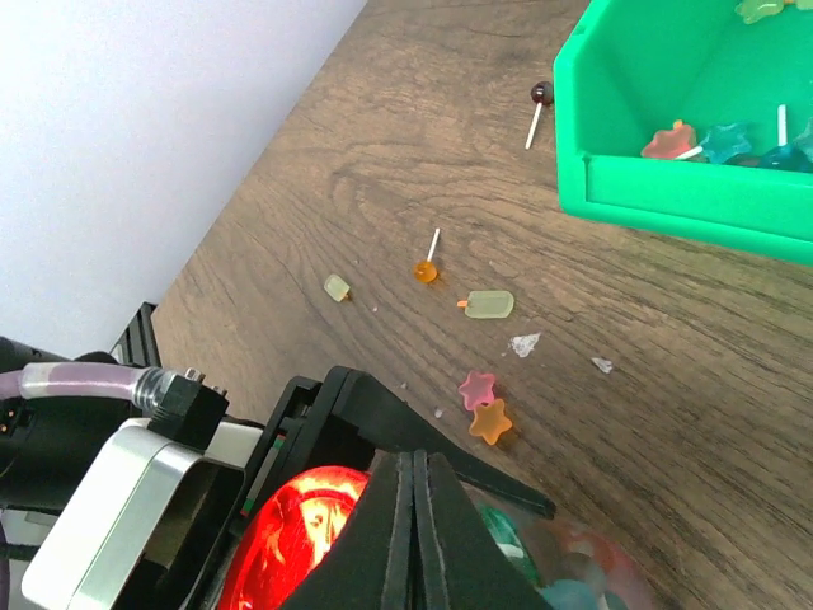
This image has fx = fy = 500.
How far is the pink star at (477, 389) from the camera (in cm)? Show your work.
Real size: about 1.8 cm
Endpoints: (476, 407), (478, 373)
Apparent size = sqrt((478 - 476)^2 + (407 - 373)^2) = 34 px
Depth = focal length * real size / apparent size = 500 * 1.8 / 34 = 26.5 cm
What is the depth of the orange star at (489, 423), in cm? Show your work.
Real size: about 2.0 cm
Endpoints: (469, 431), (507, 417)
Apparent size = sqrt((507 - 469)^2 + (431 - 417)^2) = 40 px
Depth = focal length * real size / apparent size = 500 * 2.0 / 40 = 25.0 cm
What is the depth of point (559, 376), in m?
0.231
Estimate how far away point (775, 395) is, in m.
0.173
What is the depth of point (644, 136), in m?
0.235
